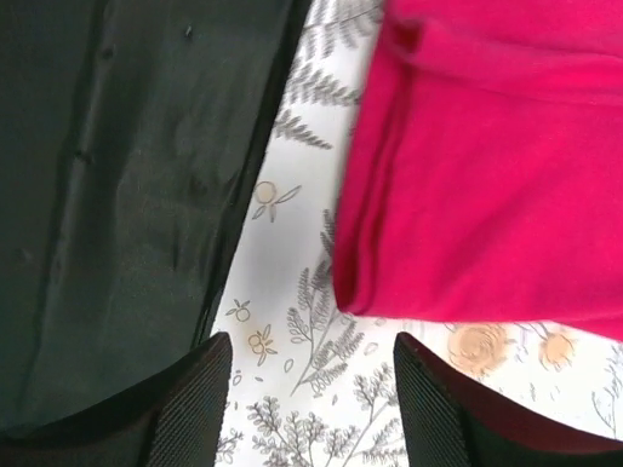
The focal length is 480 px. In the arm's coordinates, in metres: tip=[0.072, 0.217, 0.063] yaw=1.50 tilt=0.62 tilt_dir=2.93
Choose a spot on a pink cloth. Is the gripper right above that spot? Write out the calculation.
Pink cloth: at (524, 182)
Spot straight below the gripper: (300, 294)
Gap right in the picture ≈ 0.090 m
Gap up in the picture ≈ 0.046 m
Picture right, in the arm's axes = (cos(yaw), sin(yaw)) = (cos(1.50), sin(1.50)) = (0.071, 0.997)
Picture up, in the arm's axes = (-sin(yaw), cos(yaw)) = (-0.997, 0.071)
Move = gap right × picture right + gap up × picture up = 0.090 × (0.071, 0.997) + 0.046 × (-0.997, 0.071) = (-0.039, 0.093) m
Goal = tip + move = (0.072, 0.217) + (-0.039, 0.093) = (0.033, 0.310) m
Length of the move = √((-0.039)² + 0.093²) = 0.101 m
Lined up (within 0.02 m)? 0.101 ≥ 0.02, so no
